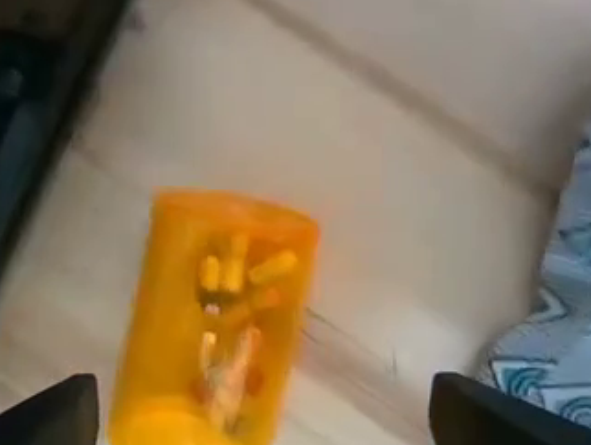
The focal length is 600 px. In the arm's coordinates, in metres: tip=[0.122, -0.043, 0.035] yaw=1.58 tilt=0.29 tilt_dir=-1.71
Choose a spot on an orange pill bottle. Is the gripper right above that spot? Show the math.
Orange pill bottle: pixel (204, 366)
Where the gripper would land: (292, 337)
Error right in the picture ≈ -0.017 m
Error up in the picture ≈ -0.004 m
Picture right, in the arm's axes = (cos(yaw), sin(yaw)) = (cos(1.58), sin(1.58)) = (-0.009, 1.000)
Picture up, in the arm's axes = (-sin(yaw), cos(yaw)) = (-1.000, -0.009)
Move = error right × picture right + error up × picture up = -0.017 × (-0.009, 1.000) + (-0.004) × (-1.000, -0.009) = (0.004, -0.017) m
Goal = tip + move = (0.122, -0.043) + (0.004, -0.017) = (0.126, -0.060) m
Length of the move = √(0.004² + (-0.017)²) = 0.017 m
Lined up (within 0.02 m)? 0.017 < 0.02, so yes
